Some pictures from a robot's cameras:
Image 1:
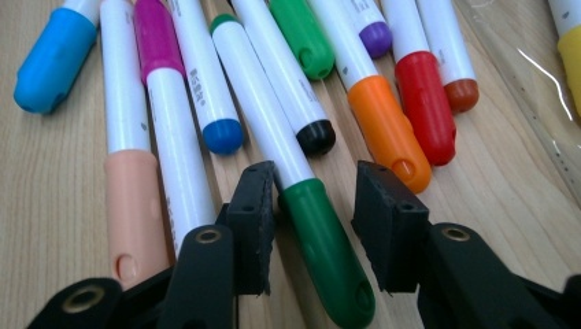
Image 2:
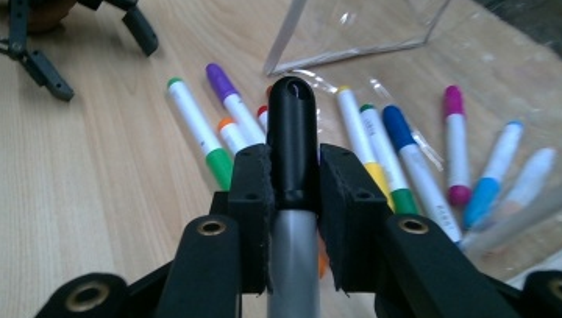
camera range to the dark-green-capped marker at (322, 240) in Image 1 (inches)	4
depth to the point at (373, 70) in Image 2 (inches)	14
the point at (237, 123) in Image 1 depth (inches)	4
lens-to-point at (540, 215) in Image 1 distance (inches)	4
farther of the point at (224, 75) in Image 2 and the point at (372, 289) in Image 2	point at (224, 75) in Image 2
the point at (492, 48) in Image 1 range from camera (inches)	6
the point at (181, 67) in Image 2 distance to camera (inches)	12
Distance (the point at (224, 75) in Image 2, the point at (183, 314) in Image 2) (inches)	10
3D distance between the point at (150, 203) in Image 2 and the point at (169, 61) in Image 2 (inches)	6
